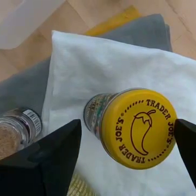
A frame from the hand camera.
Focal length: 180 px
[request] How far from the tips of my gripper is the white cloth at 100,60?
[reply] About 10.2 centimetres.
